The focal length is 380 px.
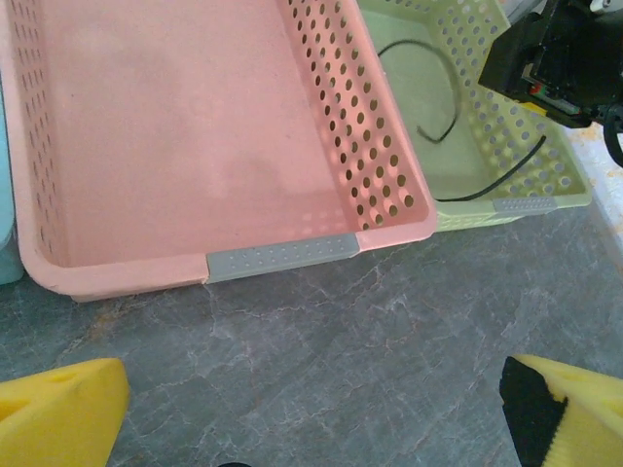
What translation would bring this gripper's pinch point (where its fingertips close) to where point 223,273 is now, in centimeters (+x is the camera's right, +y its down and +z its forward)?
(-3.7, -1.8, 7.1)

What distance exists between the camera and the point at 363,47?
27.0 cm

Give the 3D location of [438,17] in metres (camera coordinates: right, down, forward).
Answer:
(0.156, -0.258, 0.450)

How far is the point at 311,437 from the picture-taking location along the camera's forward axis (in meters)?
0.239

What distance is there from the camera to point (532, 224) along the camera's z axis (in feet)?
1.396

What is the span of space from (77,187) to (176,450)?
16.2cm

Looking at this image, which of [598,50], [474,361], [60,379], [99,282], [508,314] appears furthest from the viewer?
[508,314]

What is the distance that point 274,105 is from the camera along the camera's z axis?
0.316 m

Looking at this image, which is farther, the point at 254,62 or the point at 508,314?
the point at 508,314

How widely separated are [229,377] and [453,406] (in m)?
0.177

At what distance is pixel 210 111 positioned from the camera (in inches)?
11.32

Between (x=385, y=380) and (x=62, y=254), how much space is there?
0.725 feet

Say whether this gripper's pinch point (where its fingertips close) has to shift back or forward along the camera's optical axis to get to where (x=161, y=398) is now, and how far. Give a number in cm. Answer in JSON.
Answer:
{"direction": "forward", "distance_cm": 11.8}

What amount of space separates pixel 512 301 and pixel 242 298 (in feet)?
0.873

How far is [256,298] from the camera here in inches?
10.08

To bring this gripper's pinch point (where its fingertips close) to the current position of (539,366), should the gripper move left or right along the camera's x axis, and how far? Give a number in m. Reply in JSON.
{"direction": "right", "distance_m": 0.049}

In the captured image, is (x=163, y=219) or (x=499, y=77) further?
(x=499, y=77)

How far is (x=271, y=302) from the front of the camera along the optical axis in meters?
0.259

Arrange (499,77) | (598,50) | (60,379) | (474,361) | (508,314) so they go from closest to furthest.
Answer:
1. (60,379)
2. (598,50)
3. (499,77)
4. (474,361)
5. (508,314)

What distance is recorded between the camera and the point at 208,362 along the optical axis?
0.229 meters

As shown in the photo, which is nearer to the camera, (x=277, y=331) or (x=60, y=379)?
(x=60, y=379)

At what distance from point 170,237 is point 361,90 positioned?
16.7 centimetres

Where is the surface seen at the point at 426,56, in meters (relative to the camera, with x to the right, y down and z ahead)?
(0.141, -0.209, 0.447)

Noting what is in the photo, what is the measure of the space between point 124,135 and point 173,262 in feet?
0.454

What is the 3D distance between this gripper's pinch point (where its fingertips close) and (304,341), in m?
0.170

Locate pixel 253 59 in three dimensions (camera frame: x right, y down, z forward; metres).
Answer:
(-0.045, -0.149, 0.325)

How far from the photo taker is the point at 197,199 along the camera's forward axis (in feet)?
0.845
